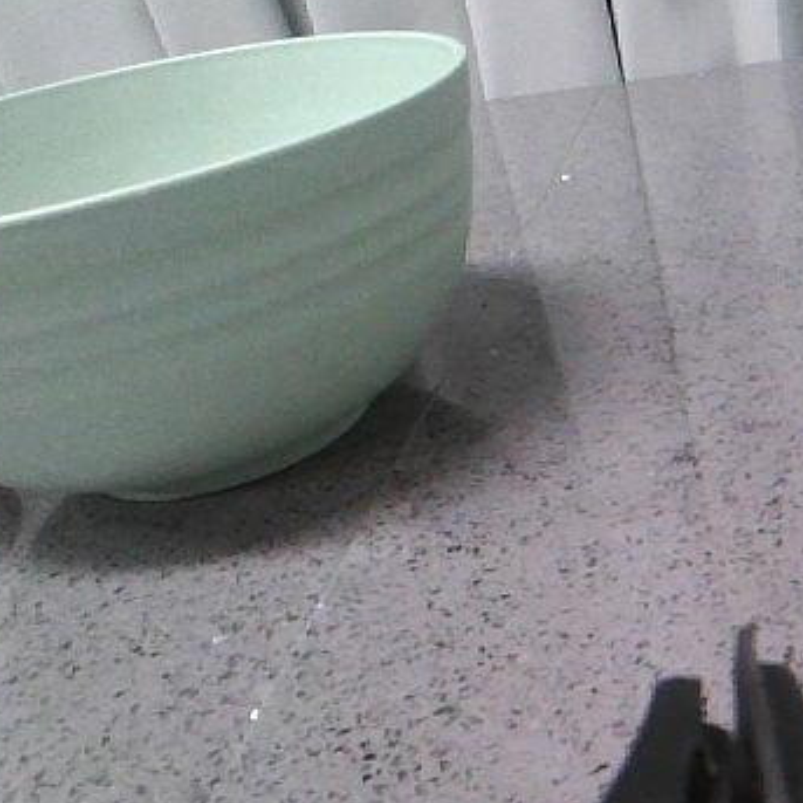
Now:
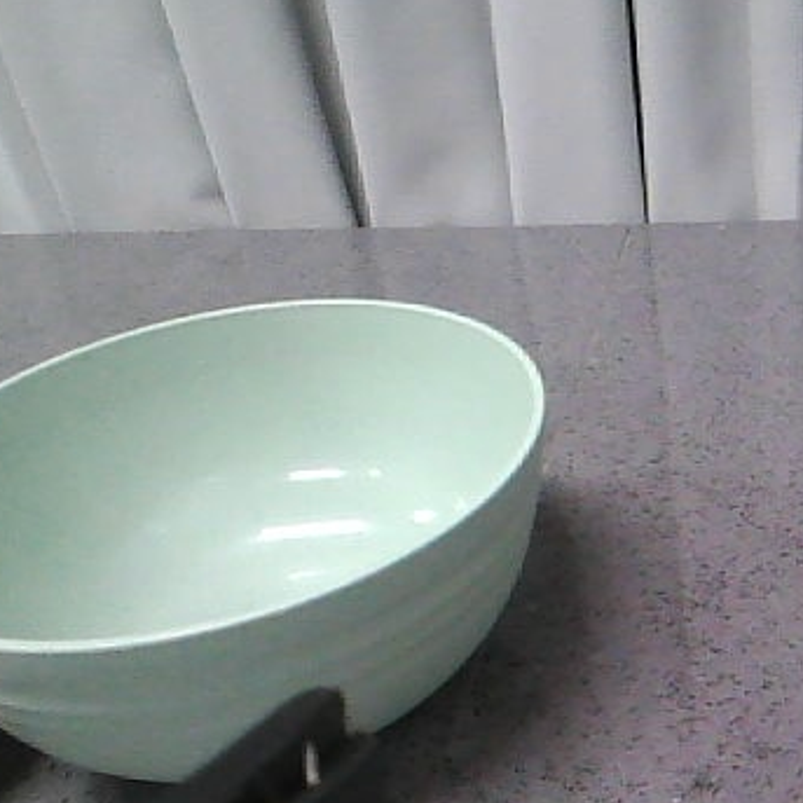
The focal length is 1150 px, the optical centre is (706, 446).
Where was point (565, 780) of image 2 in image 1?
[527, 473]
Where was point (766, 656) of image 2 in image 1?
[753, 357]
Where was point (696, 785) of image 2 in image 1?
[674, 460]
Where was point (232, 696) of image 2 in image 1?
[105, 320]
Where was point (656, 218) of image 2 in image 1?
[633, 76]
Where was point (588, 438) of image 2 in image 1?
[559, 229]
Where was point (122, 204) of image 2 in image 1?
hidden
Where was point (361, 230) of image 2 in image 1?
hidden
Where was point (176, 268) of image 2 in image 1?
hidden
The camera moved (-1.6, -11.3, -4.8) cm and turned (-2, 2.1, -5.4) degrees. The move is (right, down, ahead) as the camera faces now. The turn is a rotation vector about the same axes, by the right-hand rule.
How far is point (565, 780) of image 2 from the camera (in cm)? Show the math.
Same point in image 1: (527, 473)
Lens distortion: small
With the camera's turn undone = (527, 473) rotated by (2, -2.1, 5.4) degrees = (484, 414)
Disparity in y = 414 - 780 = -366 px
Pixels from centre = 414 - 446 = -32 px
Depth = (focal length * move down - pixels from centre * move ahead) / disparity = (1150 * (-11.3) - (-32) * (-4.8)) / (-366) = (-12995 - 153.6) / (-366) = -13148.6 / (-366) = 35.9 cm
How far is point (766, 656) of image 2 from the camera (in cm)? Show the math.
Same point in image 1: (753, 357)
Lens distortion: small
With the camera's turn undone = (753, 357) rotated by (2, -2.1, 5.4) degrees = (721, 320)
Disparity in y = 320 - 656 = -336 px
Pixels from centre = 320 - 446 = -126 px
Depth = (focal length * move down - pixels from centre * move ahead) / disparity = (1150 * (-11.3) - (-126) * (-4.8)) / (-336) = (-12995 - 604.8) / (-336) = -13599.8 / (-336) = 40.5 cm
